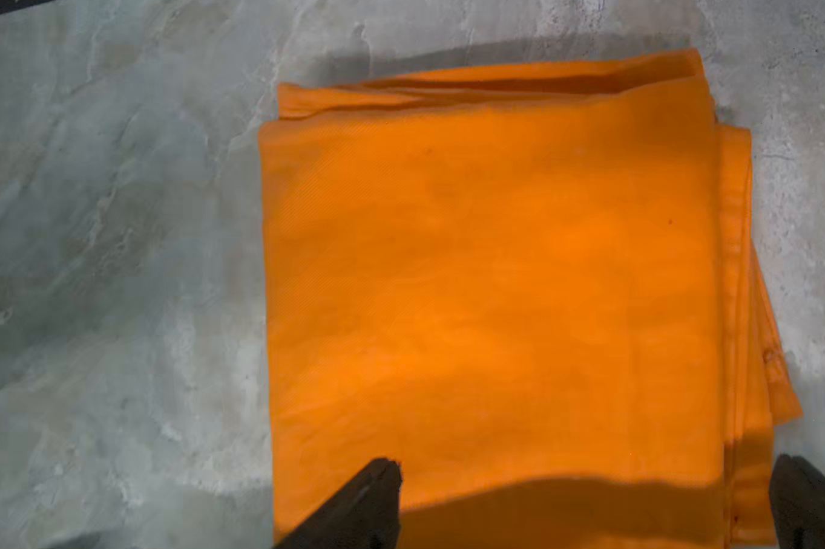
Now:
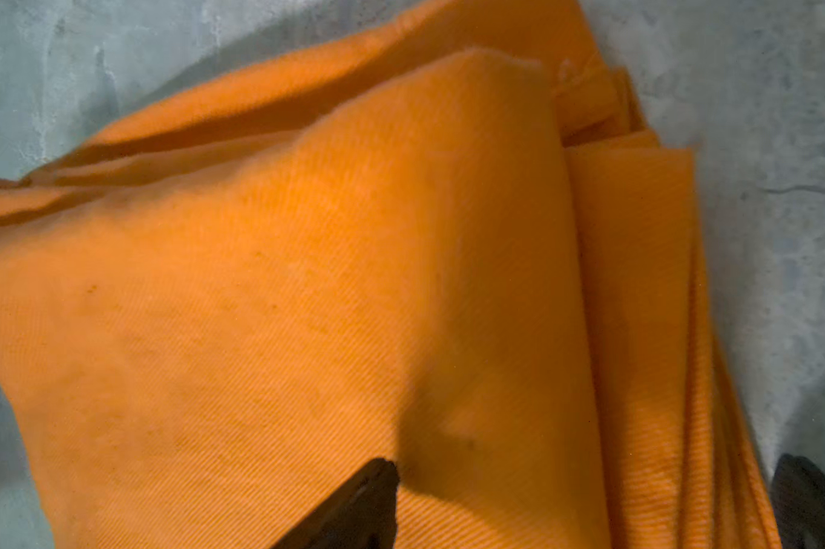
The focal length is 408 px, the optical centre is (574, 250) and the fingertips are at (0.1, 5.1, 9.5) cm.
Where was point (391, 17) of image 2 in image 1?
[601, 57]
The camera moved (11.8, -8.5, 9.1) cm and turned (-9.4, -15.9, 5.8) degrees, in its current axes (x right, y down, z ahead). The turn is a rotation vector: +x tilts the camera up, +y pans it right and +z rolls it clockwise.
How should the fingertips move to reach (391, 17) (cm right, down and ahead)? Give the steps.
In image 1: (601, 57)
Lens distortion: small
Corrected for the turn = (601, 57) rotated by (9.4, 15.9, -5.8) degrees = (702, -56)
Parallax in x = 702 − 391 = 311 px
Pixels from centre = 702 − 574 = 128 px
Depth = (focal length × move right − pixels from centre × move ahead) ÷ parallax = (408 × 11.8 − 128 × 9.1) ÷ 311 = (4814.4 − 1164.8) ÷ 311 = 3649.6 ÷ 311 = 11.7 cm
Right of the camera ≈ -5.3 cm
Down from the camera ≈ -6.2 cm
From the fingertips = (right, down, depth) − fingertips = (-5.3, -6.2, 11.7) − (0.1, 5.1, 9.5) = (-5.4, -11.3, 2.2) cm
Between the fingers? no
